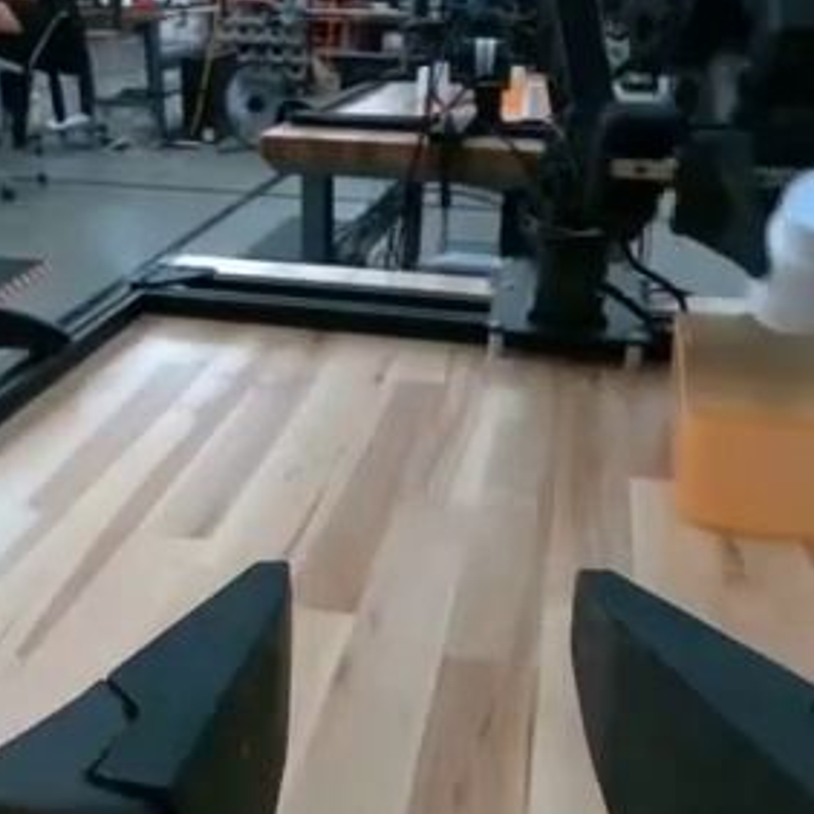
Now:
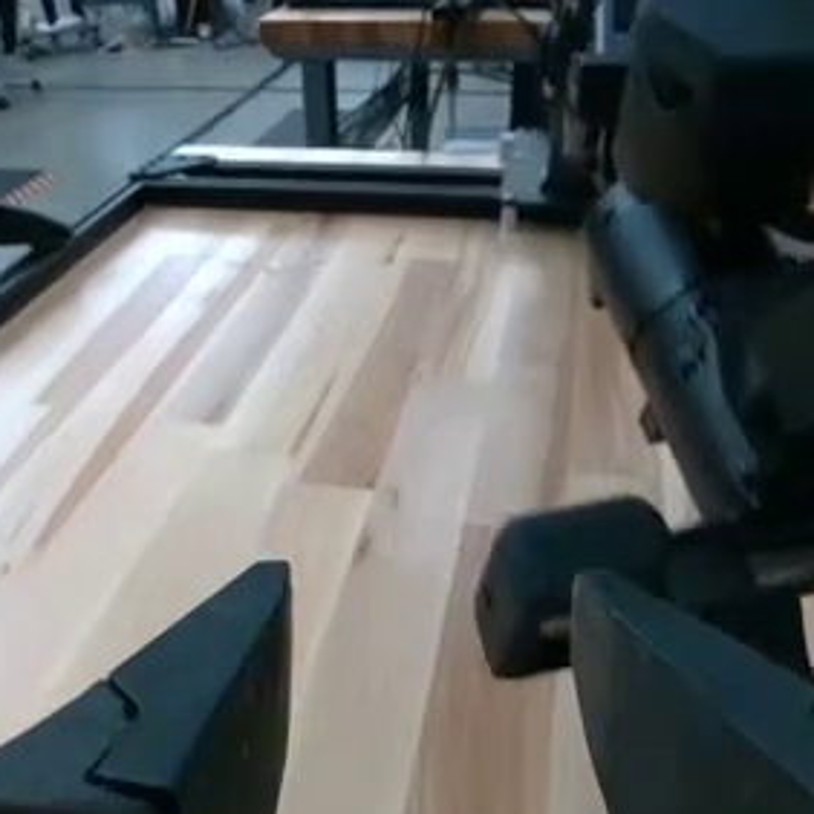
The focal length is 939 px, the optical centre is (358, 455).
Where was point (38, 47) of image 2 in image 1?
[47, 143]
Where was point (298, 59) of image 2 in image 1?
[297, 172]
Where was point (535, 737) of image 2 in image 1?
out of view
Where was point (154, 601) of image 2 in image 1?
hidden
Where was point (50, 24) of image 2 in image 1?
[59, 122]
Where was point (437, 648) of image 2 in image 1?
[412, 780]
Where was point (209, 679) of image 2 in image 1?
on the gripper
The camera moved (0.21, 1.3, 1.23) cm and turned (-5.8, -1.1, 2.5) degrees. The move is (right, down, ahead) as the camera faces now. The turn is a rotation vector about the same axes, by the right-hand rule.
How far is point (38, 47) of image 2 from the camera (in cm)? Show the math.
Match in image 1: (47, 143)
Lens distortion: small
With the camera's turn undone = (47, 143) rotated by (5.8, 1.1, -2.5) degrees = (39, 50)
Disparity in y = 50 − 47 = 3 px, too small to triangulate
Depth ≈ 517.1 cm
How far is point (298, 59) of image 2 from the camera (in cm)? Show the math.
Match in image 1: (297, 172)
Lens distortion: small
With the camera's turn undone = (297, 172) rotated by (5.8, 1.1, -2.5) degrees = (298, 68)
Disparity in y = 68 − 59 = 9 px, too small to triangulate
Depth ≈ 170.4 cm
